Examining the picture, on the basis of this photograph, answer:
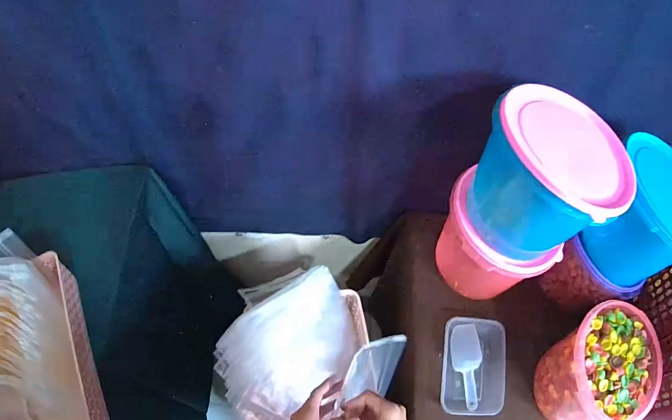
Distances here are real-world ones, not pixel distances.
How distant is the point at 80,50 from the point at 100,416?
561 mm

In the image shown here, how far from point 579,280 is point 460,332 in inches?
9.56

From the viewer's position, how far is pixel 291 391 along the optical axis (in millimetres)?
602

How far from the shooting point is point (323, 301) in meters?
0.661

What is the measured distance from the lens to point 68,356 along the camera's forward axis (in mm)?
368

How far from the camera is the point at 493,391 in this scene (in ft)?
1.758

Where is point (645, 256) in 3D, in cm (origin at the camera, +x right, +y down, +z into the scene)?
(53.5, 5.9, 45.9)

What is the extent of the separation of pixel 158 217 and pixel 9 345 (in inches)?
17.27

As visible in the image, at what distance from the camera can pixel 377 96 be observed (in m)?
0.549

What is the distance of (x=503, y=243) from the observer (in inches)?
19.59

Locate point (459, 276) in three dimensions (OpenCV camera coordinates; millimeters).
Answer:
(239, 124, 671)

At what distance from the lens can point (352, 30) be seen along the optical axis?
452 mm

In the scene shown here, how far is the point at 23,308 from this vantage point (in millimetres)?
343

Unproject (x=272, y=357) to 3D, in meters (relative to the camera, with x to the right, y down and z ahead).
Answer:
(-0.111, 0.261, 0.606)

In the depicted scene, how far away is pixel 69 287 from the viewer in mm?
480
